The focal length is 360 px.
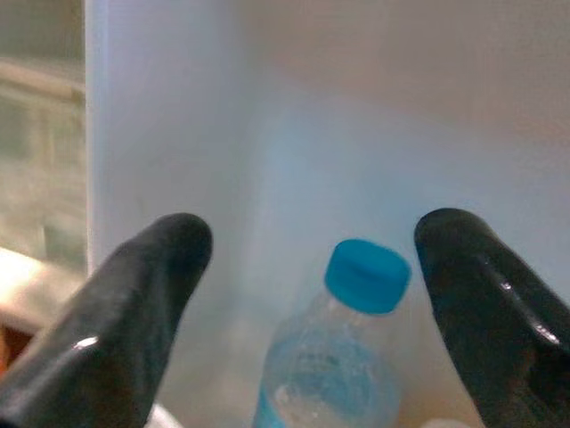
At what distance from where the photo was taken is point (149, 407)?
6.8cm

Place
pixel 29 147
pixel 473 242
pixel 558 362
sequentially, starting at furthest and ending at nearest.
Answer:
pixel 29 147 → pixel 473 242 → pixel 558 362

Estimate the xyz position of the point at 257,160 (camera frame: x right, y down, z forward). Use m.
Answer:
(-0.013, -0.024, 0.179)

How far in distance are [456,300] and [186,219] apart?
0.222 ft

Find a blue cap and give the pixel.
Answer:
(368, 276)

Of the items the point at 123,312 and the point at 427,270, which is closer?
the point at 123,312

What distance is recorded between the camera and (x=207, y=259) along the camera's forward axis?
0.097m

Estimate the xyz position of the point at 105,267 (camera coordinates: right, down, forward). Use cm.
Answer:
(-3.4, 1.1, 6.7)

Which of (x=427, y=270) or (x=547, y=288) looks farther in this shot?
(x=427, y=270)

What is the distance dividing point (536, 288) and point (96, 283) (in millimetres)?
77

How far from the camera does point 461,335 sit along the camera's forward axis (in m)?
0.077

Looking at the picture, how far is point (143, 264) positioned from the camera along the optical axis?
0.068 meters

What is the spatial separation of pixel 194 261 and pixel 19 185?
0.510 metres

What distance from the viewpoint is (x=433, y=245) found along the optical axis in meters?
0.089

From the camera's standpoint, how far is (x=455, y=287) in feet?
0.262

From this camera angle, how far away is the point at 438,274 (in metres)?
0.087

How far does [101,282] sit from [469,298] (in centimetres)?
7.2

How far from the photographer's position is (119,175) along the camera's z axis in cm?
14.5
